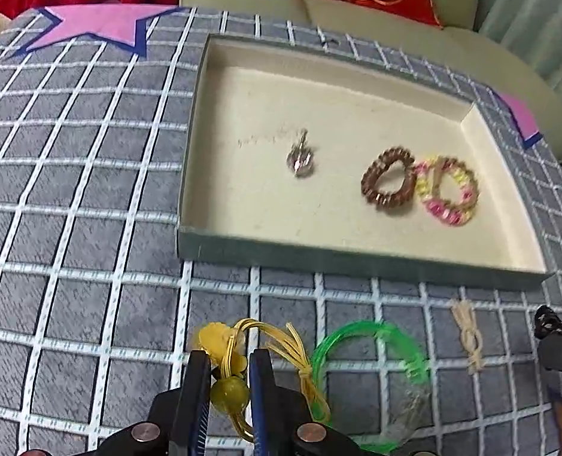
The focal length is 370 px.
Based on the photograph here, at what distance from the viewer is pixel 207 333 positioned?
0.134 meters

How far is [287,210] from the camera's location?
24.4 centimetres

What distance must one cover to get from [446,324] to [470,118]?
25.0 centimetres

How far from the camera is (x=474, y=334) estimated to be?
0.232m

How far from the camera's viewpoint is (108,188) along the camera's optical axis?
22.3 cm

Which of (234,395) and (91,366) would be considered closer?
(234,395)

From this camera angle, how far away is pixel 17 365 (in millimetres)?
149

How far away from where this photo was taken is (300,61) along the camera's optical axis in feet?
1.054

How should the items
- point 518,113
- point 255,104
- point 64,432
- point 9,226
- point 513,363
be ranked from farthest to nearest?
1. point 518,113
2. point 255,104
3. point 513,363
4. point 9,226
5. point 64,432

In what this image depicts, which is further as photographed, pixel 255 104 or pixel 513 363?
pixel 255 104

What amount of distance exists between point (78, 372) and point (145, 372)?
0.036 metres

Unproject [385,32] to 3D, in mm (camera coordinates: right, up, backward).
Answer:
(251, 451, -743)

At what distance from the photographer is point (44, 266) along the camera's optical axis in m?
0.183

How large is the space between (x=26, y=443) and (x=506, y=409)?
30.6 centimetres

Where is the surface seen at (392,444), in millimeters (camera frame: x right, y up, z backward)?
(68, -121, -178)

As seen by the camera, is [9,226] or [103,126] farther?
[103,126]

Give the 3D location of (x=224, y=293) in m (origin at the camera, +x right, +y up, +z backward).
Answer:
(-0.032, -0.037, -0.204)

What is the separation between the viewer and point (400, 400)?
194 millimetres

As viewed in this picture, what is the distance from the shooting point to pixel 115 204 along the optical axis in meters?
0.218

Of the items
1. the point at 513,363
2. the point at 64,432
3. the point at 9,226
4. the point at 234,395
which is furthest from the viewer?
the point at 513,363

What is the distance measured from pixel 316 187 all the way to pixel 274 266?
0.074 metres

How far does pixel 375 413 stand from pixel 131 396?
134mm

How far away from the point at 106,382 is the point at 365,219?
0.641 ft
